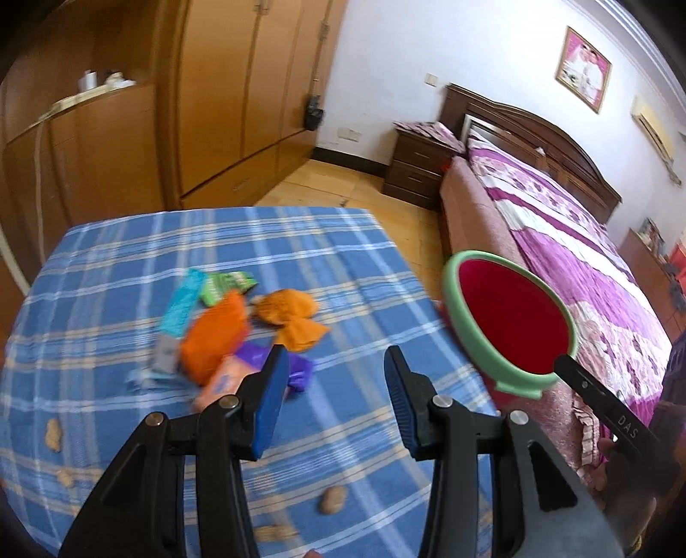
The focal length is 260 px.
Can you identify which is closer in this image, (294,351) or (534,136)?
(294,351)

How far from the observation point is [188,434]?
62mm

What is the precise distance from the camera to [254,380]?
8.7 cm

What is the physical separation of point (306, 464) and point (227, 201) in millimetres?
1135

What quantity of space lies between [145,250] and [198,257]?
0.085m

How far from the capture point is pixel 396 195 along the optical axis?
1.844m

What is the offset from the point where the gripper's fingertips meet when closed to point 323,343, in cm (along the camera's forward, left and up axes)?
(12.1, 1.6, -2.3)

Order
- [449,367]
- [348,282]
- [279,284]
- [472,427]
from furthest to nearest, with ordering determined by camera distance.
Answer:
[348,282] > [279,284] > [449,367] > [472,427]

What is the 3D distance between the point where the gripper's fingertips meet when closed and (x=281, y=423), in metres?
0.107

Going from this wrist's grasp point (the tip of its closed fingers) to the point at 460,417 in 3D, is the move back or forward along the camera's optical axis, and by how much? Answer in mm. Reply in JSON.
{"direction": "back", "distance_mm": 65}

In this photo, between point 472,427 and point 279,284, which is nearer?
point 472,427

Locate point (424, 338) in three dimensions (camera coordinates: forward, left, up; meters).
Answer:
(0.279, -0.094, -0.061)

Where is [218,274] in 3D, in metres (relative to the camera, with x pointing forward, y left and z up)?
(0.264, 0.130, 0.010)

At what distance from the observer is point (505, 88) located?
1301mm

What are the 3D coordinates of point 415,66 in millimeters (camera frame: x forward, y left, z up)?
(1419, -572, 1632)

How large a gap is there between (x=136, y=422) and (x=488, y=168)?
6.125 ft

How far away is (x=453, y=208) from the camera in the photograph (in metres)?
1.322

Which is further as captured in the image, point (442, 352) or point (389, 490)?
point (442, 352)

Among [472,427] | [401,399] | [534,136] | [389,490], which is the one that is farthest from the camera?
[534,136]

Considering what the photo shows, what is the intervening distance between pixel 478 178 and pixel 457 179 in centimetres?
13.5

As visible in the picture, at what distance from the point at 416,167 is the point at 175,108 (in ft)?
5.094

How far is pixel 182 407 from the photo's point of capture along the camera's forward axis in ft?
0.566

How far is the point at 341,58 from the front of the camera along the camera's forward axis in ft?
4.869

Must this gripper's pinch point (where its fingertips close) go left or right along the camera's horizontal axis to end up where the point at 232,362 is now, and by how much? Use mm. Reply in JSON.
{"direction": "left", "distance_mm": 71}

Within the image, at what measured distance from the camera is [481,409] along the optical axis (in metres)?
0.223

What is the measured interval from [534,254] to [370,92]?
1.735 metres

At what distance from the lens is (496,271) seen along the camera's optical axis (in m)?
0.406
